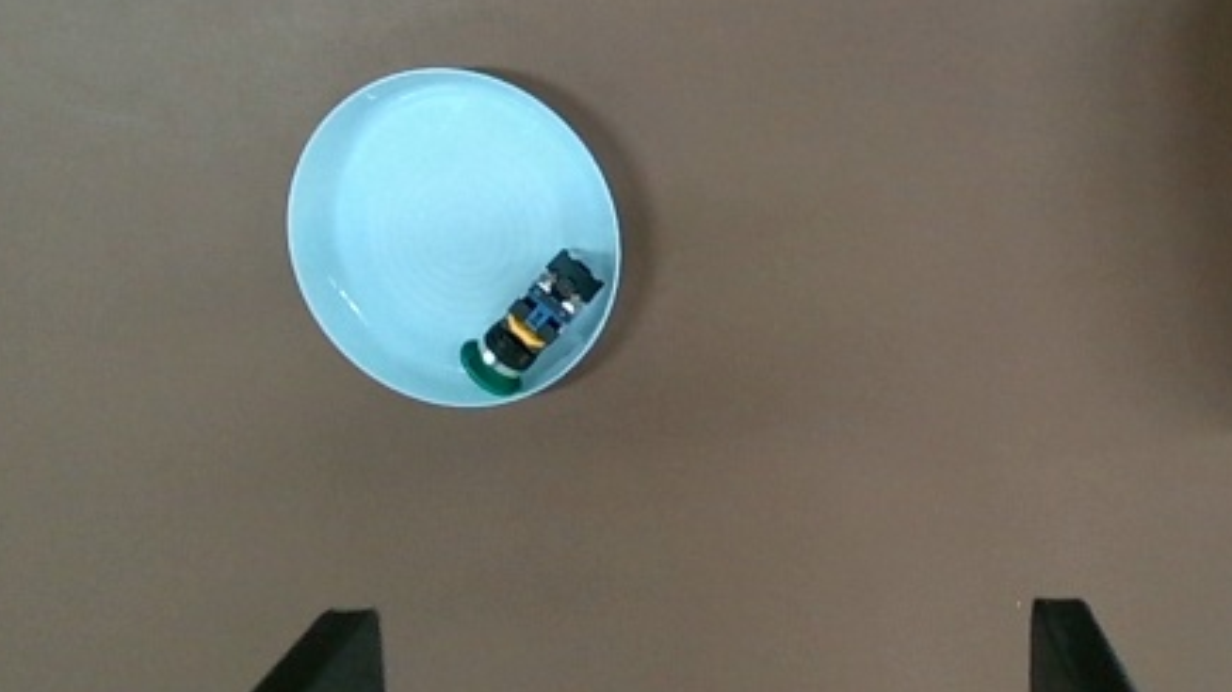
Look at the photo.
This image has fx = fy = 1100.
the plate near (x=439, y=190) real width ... 19 centimetres.
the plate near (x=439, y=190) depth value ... 59 centimetres.
